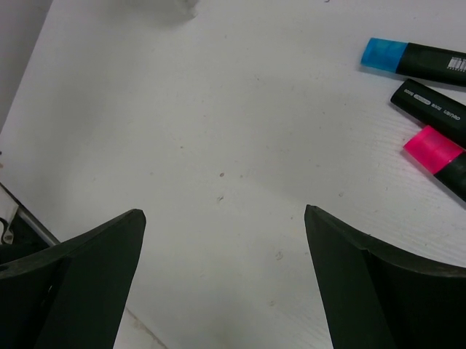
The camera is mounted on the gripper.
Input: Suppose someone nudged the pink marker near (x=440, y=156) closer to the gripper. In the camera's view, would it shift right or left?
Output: left
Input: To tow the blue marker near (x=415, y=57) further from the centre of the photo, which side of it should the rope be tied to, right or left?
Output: right
